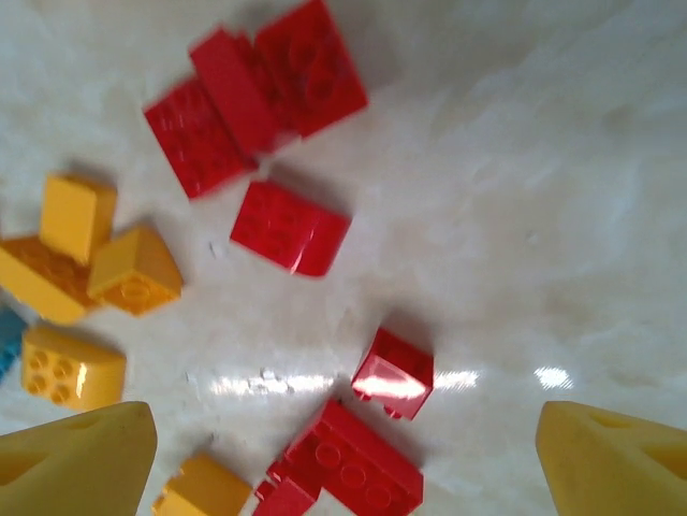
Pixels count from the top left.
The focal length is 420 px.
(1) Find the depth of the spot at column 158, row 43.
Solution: 20.6 cm
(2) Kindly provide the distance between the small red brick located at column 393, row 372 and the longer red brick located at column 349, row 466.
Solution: 6.1 cm
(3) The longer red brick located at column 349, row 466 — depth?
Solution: 20.6 cm
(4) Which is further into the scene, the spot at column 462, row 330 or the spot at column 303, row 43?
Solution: the spot at column 462, row 330
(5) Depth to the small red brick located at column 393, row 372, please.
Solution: 18.2 cm
